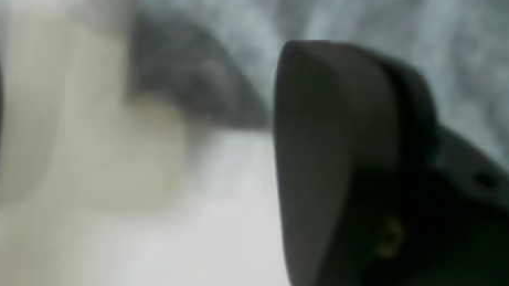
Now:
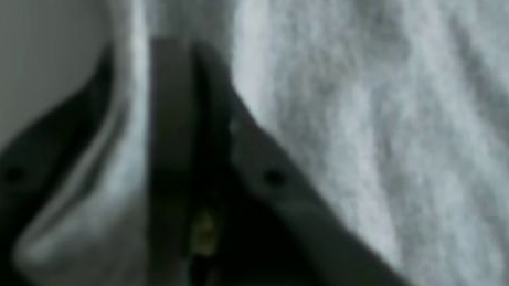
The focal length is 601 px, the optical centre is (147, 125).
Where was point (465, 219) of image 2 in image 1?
out of view
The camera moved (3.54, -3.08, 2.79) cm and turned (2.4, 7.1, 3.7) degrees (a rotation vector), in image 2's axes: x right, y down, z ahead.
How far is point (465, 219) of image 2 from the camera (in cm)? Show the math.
Match in image 1: out of view, so can't triangulate
Depth ~ 13.7 cm
